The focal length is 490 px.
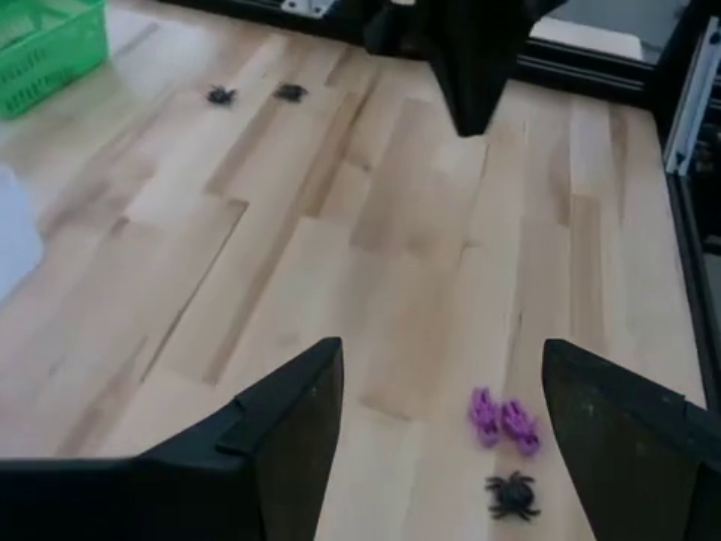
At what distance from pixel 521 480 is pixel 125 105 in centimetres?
46.4

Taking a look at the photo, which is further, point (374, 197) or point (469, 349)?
point (374, 197)

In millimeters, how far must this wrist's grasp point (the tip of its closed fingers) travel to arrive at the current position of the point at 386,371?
216

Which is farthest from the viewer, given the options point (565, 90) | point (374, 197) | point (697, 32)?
point (565, 90)

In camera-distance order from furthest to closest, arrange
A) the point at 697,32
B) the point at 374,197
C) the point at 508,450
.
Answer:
the point at 697,32
the point at 374,197
the point at 508,450

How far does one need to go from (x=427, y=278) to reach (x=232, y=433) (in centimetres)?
31.0

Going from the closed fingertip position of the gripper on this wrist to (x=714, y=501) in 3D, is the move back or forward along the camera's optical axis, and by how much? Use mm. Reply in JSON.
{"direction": "back", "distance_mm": 55}

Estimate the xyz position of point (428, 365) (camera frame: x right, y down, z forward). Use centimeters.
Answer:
(4.6, 6.4, 32.2)

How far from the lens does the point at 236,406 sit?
0.07 meters

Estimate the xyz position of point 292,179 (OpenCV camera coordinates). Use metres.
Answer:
(-0.058, -0.078, 0.425)

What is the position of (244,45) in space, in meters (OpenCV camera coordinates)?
(-0.128, -0.249, 0.551)

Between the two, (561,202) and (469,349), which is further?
(561,202)

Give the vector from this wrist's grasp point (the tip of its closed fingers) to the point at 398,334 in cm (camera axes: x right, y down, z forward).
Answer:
(0.8, 2.4, 22.9)

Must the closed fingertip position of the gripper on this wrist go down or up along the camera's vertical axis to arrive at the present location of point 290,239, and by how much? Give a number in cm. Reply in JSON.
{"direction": "up", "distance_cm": 4.4}

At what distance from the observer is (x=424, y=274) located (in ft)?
1.21

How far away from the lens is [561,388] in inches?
3.66

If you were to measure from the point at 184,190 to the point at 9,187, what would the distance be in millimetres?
119

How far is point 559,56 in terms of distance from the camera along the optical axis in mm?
552

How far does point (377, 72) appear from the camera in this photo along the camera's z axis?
53.4 cm

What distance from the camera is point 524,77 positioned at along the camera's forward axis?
53.9 cm

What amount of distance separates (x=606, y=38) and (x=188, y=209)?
0.56 m

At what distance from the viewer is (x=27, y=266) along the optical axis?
35.2 cm

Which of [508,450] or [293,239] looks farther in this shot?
[293,239]

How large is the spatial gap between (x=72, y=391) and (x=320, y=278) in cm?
16.8

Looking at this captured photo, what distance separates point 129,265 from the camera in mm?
362

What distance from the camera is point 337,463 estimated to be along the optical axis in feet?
0.93

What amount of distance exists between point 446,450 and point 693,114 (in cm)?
41.6
